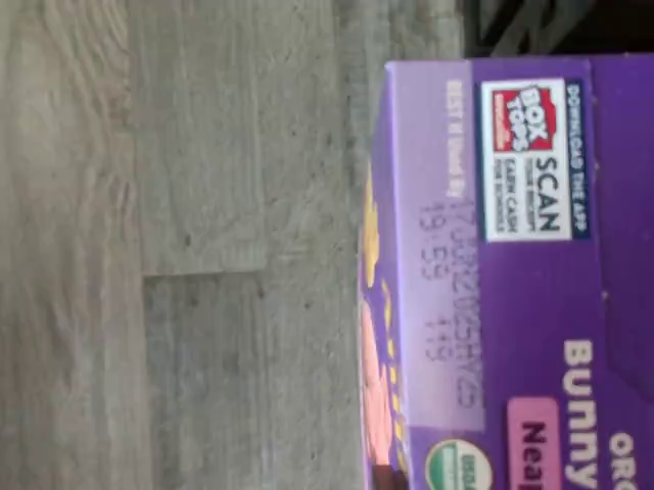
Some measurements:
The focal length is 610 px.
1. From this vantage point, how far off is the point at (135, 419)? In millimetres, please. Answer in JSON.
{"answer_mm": 418}
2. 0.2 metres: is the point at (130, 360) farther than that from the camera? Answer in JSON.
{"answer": true}
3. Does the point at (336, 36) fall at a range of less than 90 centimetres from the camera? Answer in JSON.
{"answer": true}
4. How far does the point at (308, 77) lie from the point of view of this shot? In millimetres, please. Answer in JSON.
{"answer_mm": 422}
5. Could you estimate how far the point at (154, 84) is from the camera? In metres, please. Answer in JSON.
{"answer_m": 0.423}
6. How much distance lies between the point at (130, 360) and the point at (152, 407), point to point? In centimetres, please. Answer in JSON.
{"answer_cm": 3.5}
